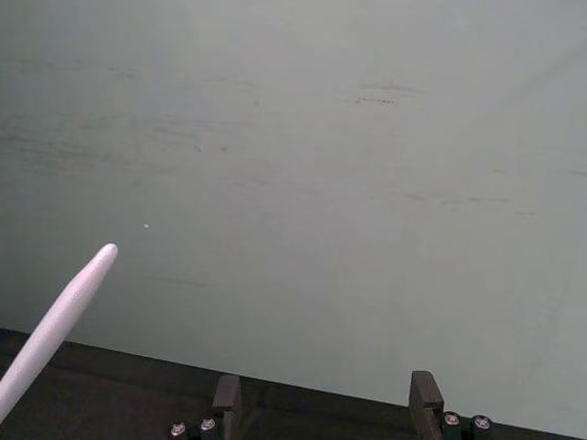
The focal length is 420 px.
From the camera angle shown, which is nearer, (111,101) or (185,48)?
(185,48)

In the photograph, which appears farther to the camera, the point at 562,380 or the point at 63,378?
the point at 562,380

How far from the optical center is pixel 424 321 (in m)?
0.639

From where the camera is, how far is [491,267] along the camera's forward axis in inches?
23.61

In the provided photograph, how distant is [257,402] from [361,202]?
0.346m

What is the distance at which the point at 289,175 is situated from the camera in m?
0.630

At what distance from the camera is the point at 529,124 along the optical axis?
0.548 m

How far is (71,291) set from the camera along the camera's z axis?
0.148 meters

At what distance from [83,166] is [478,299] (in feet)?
2.146

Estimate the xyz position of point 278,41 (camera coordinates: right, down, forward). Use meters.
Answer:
(-0.020, -0.247, 0.591)

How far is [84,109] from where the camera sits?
672mm

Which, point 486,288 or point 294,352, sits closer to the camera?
point 486,288

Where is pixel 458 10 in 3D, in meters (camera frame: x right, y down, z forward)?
(0.209, -0.265, 0.537)

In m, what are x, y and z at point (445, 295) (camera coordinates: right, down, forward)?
(0.226, 0.112, 0.623)

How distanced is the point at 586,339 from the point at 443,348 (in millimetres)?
197

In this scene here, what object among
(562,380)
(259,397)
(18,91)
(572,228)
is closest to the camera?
(259,397)

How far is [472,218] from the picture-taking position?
591 millimetres

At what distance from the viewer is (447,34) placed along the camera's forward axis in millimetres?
546

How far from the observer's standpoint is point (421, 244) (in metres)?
0.613

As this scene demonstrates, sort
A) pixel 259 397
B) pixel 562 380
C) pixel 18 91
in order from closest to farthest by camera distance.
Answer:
pixel 259 397 → pixel 562 380 → pixel 18 91

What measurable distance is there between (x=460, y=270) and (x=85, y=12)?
2.210ft

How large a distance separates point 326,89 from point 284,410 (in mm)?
423

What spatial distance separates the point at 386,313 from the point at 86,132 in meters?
0.554
